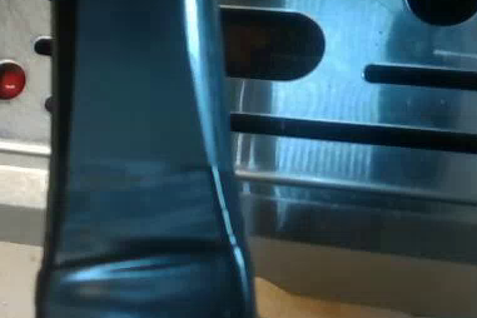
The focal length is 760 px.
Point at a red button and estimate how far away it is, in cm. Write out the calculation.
Location: (6, 80)
Endpoints: (6, 63), (6, 99)
Apparent size = 99 − 63 = 36 px
Real size ≈ 1.0 cm
Depth = focal length × real size / apparent size = 760 × 1.0 / 36 = 21.1 cm
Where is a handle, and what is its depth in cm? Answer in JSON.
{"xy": [137, 182], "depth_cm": 9.2}
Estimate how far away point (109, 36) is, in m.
0.095
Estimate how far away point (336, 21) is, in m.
0.195
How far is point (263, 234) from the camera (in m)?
0.195
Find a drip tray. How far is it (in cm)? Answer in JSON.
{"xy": [381, 70], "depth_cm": 19.1}
